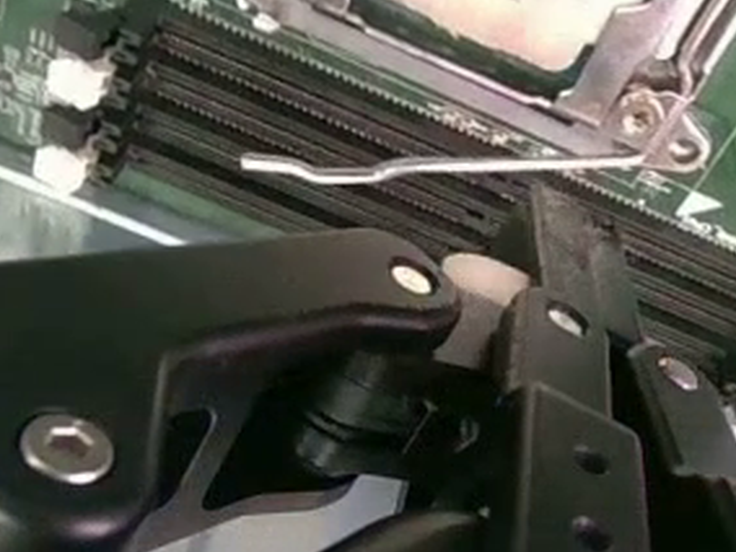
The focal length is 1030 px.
more distant of the surface at 345,244 / the surface at 478,195: the surface at 478,195
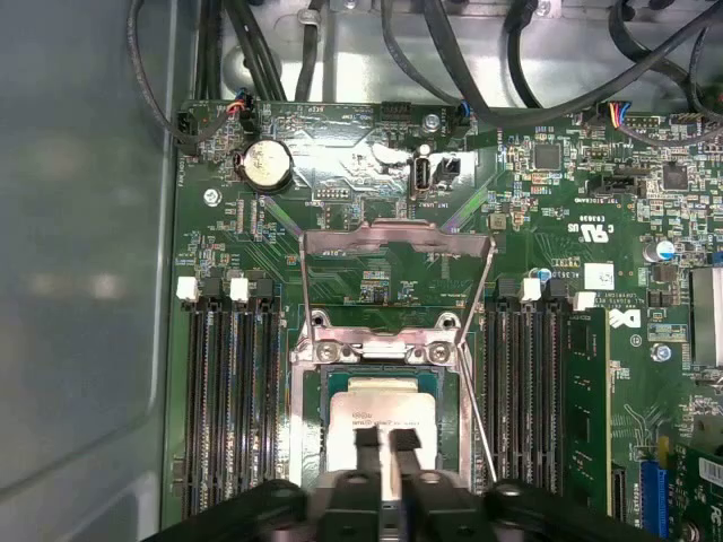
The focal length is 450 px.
more distant of the surface at 102,453 / the surface at 18,236: the surface at 102,453
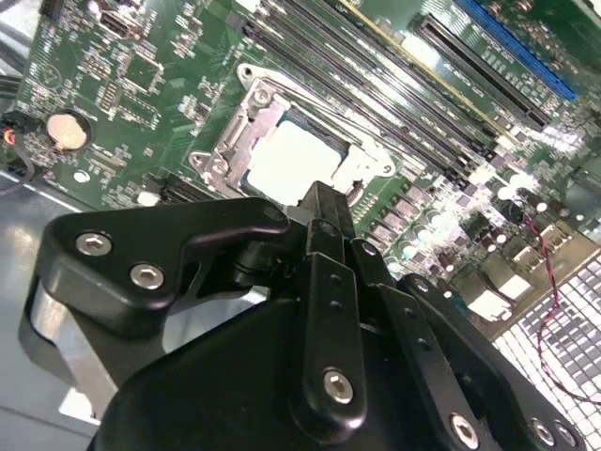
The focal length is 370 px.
more distant of the surface at 339,241 / the surface at 146,328: the surface at 339,241
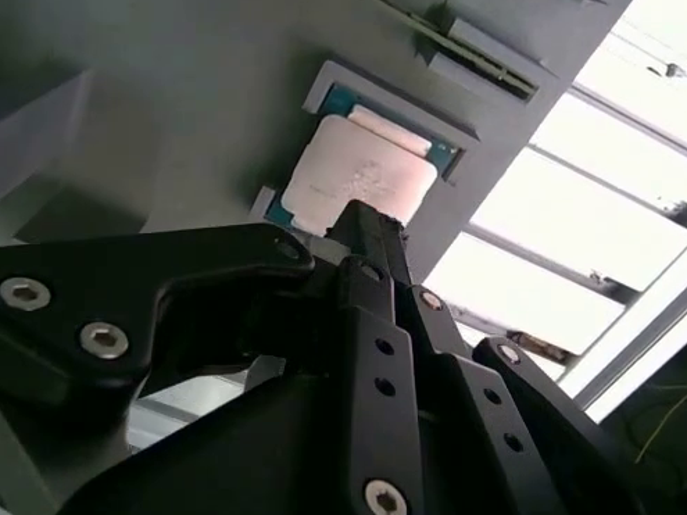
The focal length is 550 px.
more distant of the surface at 554,79 / the surface at 221,167: the surface at 221,167
